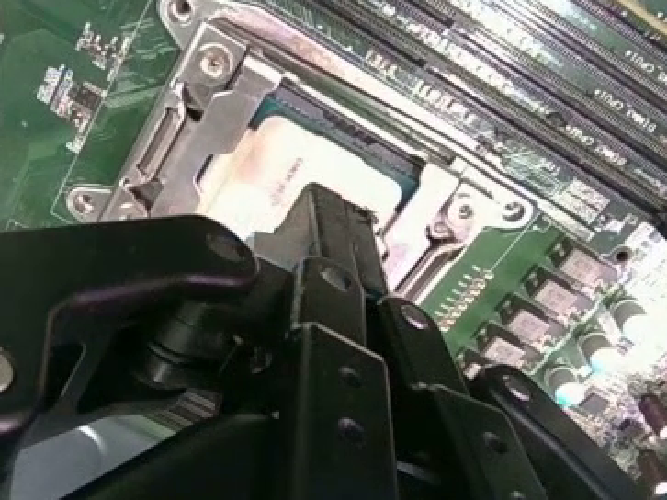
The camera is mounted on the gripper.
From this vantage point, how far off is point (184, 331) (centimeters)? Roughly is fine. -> Approx. 11 centimeters
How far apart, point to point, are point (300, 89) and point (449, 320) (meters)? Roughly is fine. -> Approx. 0.08 meters
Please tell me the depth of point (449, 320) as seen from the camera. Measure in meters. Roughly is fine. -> Approx. 0.20 meters
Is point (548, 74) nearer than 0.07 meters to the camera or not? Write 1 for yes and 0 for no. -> 0
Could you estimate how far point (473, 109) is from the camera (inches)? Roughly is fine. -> Approx. 7 inches
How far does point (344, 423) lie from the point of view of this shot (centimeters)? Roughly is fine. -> Approx. 8 centimeters
